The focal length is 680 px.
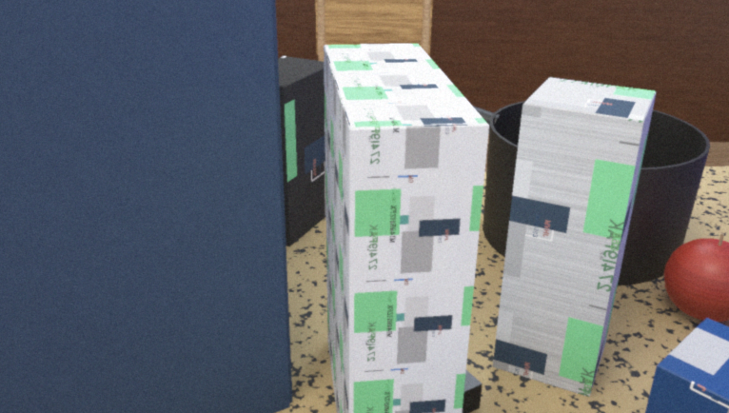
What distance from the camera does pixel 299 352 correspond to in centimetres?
52.3

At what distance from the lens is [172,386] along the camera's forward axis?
16.24 inches

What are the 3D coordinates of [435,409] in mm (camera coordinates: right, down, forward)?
(38, 109, 368)

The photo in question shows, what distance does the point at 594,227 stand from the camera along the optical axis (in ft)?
1.412

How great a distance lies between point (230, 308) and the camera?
1.352ft

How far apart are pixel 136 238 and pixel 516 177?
0.236m

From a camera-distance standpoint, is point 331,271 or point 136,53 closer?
point 136,53

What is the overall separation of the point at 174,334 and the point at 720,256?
0.418m

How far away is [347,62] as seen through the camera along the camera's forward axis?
15.50 inches

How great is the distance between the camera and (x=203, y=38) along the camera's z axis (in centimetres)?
34.0

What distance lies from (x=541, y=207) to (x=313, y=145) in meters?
0.288

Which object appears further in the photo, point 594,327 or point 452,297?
point 594,327

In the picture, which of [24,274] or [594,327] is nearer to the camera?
[24,274]

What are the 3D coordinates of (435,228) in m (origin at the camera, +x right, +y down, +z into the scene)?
(0.033, 0.010, 0.318)

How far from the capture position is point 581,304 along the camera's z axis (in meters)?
0.456

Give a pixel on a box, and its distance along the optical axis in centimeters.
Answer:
(399, 234), 31.7 centimeters

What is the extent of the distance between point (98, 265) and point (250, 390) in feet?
0.462

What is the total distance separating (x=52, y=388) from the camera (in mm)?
372
